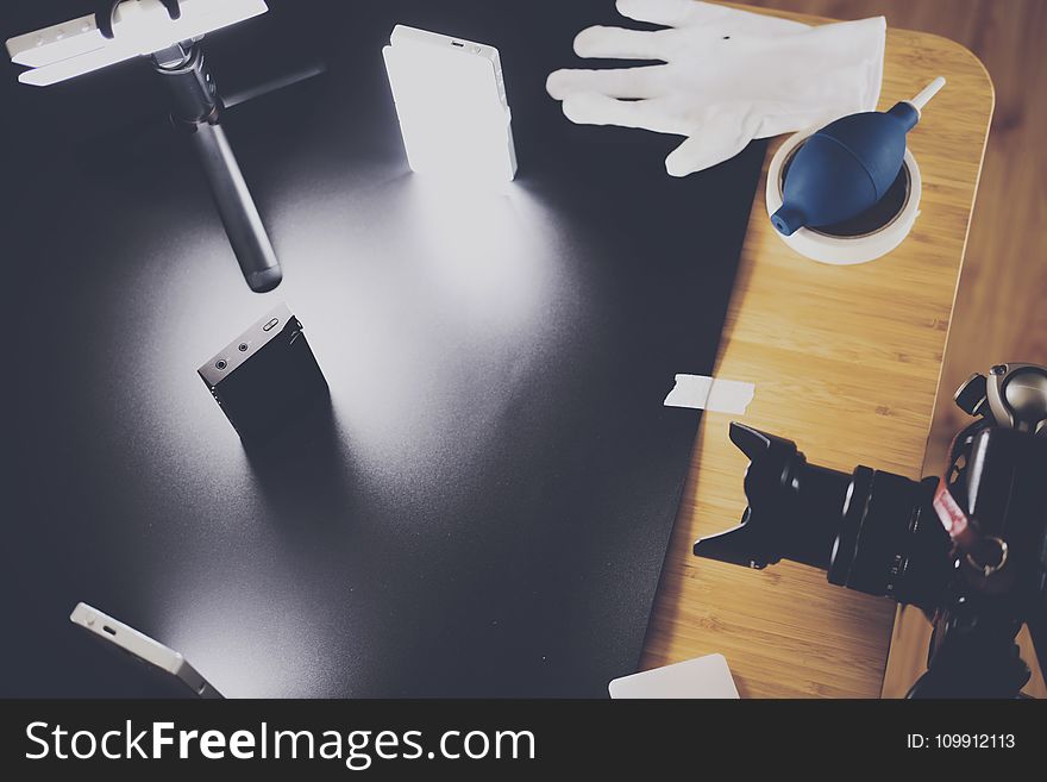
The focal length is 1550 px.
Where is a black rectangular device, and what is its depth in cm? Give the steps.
Pixel: (265, 376)
Opposite edges: (237, 431), (298, 319)
Apparent size = sqrt((298 - 237)^2 + (431 - 319)^2) = 128 px
Physical size: about 8.5 cm
Distance from the camera = focal length * physical size / apparent size = 1550 * 8.5 / 128 = 102.9 cm
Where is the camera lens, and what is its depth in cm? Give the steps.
Pixel: (835, 524)
Opposite edges: (745, 490), (947, 560)
Apparent size = sqrt((947 - 745)^2 + (560 - 490)^2) = 214 px
Physical size: about 13.2 cm
Distance from the camera = focal length * physical size / apparent size = 1550 * 13.2 / 214 = 95.6 cm
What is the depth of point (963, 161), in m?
1.153
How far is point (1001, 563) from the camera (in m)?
0.894
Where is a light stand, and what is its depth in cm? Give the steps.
Pixel: (218, 161)
Opposite edges: (173, 47), (268, 289)
Apparent size = sqrt((268 - 173)^2 + (289 - 47)^2) = 260 px
Physical size: about 18.5 cm
Distance from the camera = focal length * physical size / apparent size = 1550 * 18.5 / 260 = 110.3 cm
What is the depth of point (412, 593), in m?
1.025
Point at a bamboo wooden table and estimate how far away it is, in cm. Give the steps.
Pixel: (828, 405)
Opposite edges: (743, 695), (947, 43)
Apparent size = sqrt((947 - 743)^2 + (695 - 43)^2) = 683 px
Physical size: about 47.8 cm
Distance from the camera = focal length * physical size / apparent size = 1550 * 47.8 / 683 = 108.5 cm
